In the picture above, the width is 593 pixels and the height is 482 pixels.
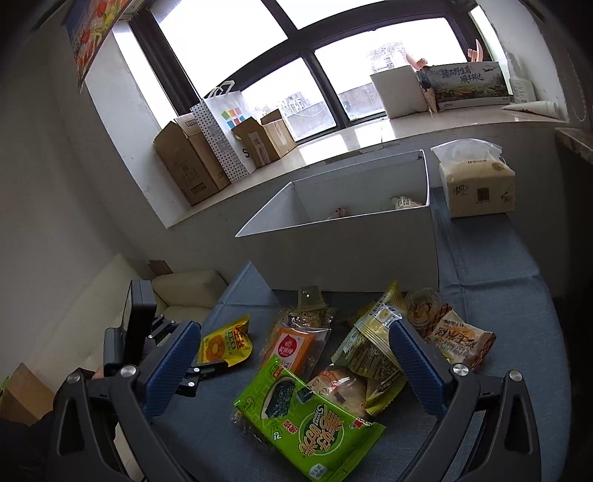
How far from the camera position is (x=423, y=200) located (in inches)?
14.13

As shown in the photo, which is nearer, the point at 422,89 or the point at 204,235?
the point at 422,89

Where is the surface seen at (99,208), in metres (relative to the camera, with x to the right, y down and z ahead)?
(-1.170, -0.292, 0.991)

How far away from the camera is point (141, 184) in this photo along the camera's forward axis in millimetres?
805

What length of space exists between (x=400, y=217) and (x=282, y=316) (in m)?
0.205

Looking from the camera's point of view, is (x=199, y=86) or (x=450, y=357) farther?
(x=199, y=86)

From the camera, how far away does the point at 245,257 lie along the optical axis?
0.824 m

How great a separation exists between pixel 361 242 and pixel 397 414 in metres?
0.187

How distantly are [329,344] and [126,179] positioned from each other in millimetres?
1058

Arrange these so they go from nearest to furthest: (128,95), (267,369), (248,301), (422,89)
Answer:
1. (267,369)
2. (248,301)
3. (422,89)
4. (128,95)

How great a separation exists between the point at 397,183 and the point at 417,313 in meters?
0.254

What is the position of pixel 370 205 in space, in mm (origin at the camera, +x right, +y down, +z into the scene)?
(153, -100, 424)

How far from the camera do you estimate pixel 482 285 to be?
8.07 inches

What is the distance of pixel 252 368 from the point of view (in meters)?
0.282

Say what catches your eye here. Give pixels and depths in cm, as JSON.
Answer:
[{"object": "orange packet", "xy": [291, 345], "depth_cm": 25.0}, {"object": "green seaweed pack", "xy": [307, 419], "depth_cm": 16.5}]

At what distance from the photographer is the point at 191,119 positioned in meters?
0.783

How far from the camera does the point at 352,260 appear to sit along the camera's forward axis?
0.898 feet

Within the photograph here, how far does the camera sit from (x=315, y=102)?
34.54 inches
